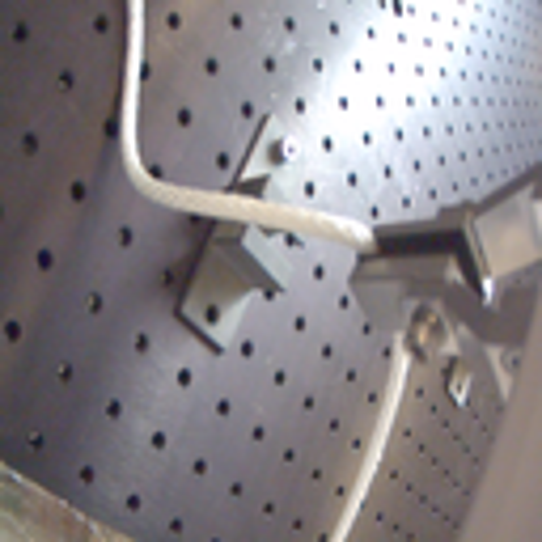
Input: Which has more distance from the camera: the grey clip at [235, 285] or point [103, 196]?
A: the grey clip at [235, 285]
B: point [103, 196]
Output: A: the grey clip at [235, 285]
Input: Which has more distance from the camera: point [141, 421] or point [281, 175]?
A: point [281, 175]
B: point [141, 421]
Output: A: point [281, 175]
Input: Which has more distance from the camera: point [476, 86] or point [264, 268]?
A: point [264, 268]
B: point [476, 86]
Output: B: point [476, 86]
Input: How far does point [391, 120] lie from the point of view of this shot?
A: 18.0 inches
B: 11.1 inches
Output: B: 11.1 inches
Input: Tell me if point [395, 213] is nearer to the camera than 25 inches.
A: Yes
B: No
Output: A: Yes
